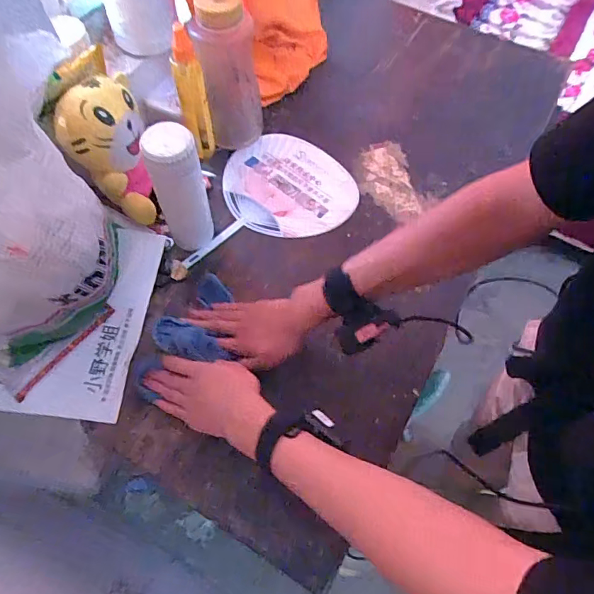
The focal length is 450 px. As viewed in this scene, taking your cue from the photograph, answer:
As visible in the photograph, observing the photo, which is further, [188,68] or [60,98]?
[188,68]

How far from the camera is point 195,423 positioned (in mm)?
519

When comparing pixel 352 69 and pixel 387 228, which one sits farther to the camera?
pixel 352 69

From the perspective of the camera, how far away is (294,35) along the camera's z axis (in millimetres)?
805

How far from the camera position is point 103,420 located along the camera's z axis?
0.562 meters

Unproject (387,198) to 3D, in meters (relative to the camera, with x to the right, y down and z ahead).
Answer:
(0.144, -0.158, 0.727)

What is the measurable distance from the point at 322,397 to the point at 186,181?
34.8 centimetres

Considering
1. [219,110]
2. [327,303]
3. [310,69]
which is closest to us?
[327,303]

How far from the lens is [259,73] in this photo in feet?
2.604

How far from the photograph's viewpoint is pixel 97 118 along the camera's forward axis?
57.6 centimetres

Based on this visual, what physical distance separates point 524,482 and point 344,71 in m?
0.790

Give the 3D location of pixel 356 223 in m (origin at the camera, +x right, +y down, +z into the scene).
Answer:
(0.091, -0.113, 0.702)

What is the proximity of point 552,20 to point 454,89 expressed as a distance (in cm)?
77.8

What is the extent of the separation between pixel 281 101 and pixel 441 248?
53.7 cm

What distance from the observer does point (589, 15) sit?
1415mm

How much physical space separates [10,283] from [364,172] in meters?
0.528

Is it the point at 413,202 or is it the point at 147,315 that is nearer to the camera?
the point at 147,315

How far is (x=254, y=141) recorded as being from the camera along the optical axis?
784 millimetres

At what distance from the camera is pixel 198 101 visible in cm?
69.2

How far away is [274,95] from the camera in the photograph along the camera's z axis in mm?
822

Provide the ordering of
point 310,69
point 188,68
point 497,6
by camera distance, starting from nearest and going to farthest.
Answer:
point 188,68 → point 310,69 → point 497,6

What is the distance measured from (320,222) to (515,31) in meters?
1.172

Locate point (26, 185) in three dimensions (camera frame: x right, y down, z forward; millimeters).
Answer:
(-258, -106, 434)
